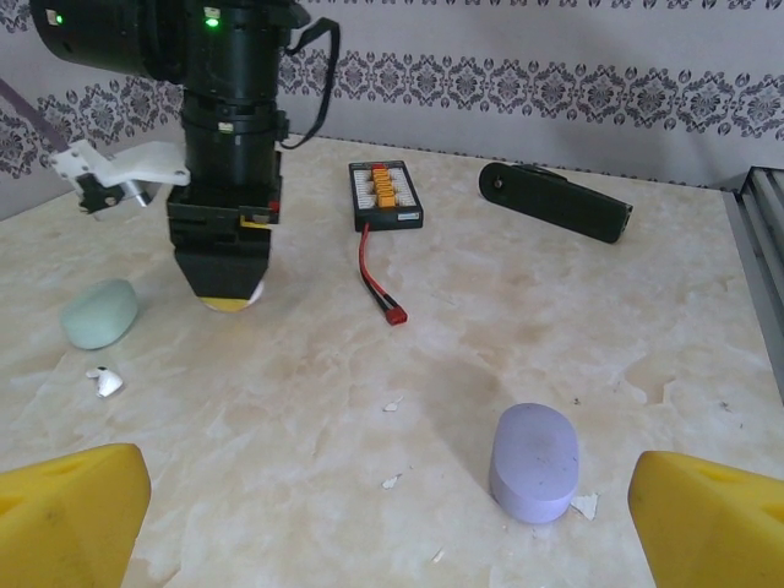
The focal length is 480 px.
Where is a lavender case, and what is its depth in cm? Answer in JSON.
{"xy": [534, 463], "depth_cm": 22.7}
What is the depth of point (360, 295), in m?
0.386
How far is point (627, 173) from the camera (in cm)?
65.0
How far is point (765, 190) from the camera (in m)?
0.535
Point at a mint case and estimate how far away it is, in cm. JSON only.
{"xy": [98, 312], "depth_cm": 33.4}
